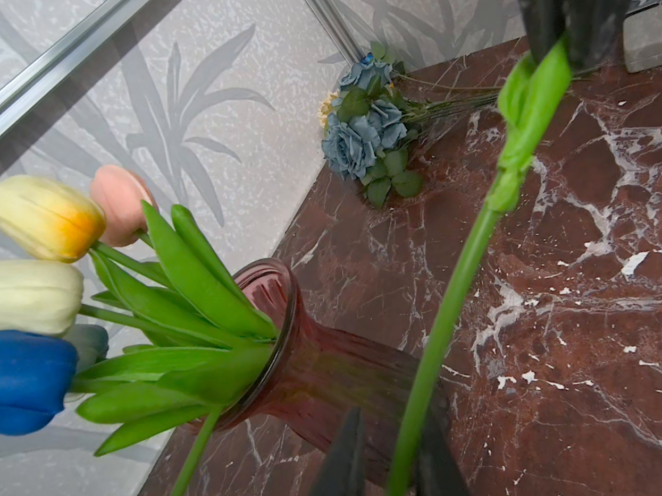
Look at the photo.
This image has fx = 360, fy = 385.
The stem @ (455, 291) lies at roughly 8.3 cm from the camera.
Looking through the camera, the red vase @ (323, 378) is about 23.7 cm away.
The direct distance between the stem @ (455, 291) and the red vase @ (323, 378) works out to 17.1 cm.
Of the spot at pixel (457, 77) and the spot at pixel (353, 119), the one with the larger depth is the spot at pixel (457, 77).
